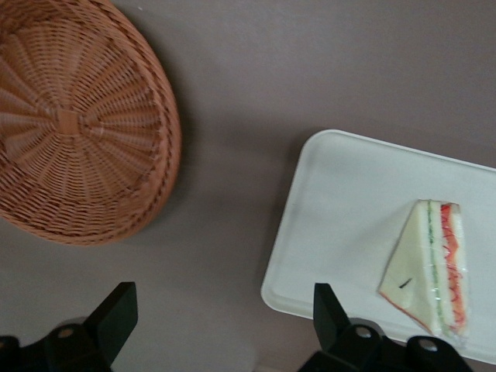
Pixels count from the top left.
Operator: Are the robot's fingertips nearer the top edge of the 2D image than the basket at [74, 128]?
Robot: No.
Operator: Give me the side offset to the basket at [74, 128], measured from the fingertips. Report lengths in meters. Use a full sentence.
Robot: To be in line with the basket at [74, 128], the fingertips should slide 0.199 m to the left.
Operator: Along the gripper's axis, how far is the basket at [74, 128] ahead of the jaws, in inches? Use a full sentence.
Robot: Only counting the approach direction, the basket at [74, 128] is forward of the fingertip plane by 8.6 in.
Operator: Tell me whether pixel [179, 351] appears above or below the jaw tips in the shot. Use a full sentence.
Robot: In the shot, pixel [179, 351] is below the jaw tips.
